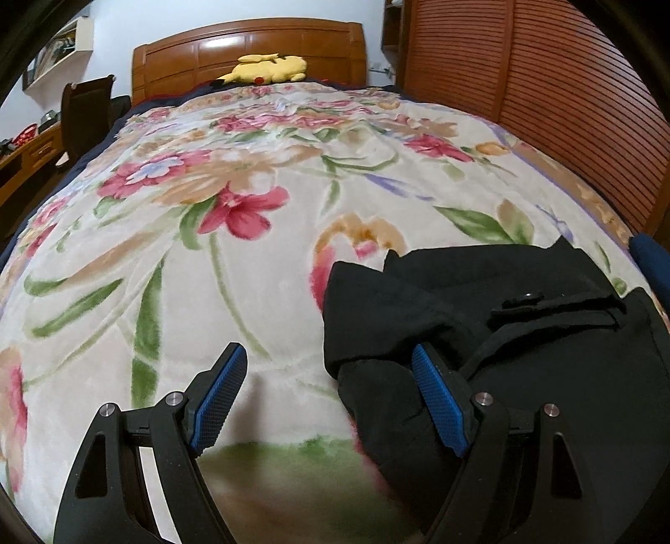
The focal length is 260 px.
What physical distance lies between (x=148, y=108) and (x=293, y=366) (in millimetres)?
1368

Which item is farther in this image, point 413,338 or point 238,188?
point 238,188

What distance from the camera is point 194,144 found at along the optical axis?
0.40 metres

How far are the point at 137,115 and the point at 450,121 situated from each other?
1271 mm

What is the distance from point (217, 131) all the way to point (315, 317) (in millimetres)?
530

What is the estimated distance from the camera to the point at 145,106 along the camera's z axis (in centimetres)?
79.0

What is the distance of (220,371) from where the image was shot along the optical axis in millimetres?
89

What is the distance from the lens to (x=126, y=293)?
151mm

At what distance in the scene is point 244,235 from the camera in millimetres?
202

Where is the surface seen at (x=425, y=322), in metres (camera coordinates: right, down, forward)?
(0.046, 0.019, 0.116)

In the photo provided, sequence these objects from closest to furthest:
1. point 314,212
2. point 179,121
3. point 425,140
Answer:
point 314,212, point 425,140, point 179,121

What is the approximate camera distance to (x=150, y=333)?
13.3 cm

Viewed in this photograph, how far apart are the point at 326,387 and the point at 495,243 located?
0.686 feet

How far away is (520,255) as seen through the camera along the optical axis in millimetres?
178

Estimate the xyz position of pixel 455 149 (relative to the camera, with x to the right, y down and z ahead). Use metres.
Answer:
(0.239, -0.248, 0.394)

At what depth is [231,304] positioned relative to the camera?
0.15 meters

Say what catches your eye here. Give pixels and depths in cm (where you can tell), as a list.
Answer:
- cream floral blanket (260, 260): 18.3 cm
- yellow plush toy (268, 67): 89.1 cm
- bed (251, 46)

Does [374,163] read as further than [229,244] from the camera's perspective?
Yes
